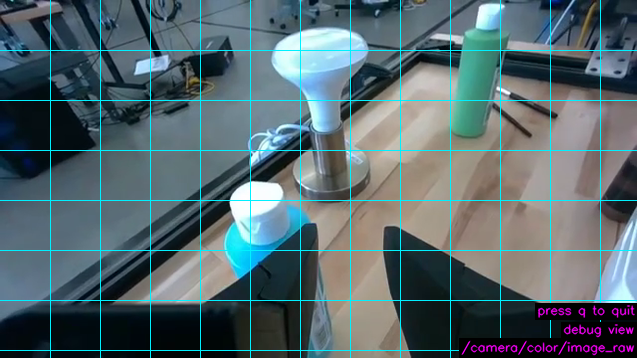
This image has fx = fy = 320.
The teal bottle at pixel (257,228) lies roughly 6.2 cm from the fingertips.
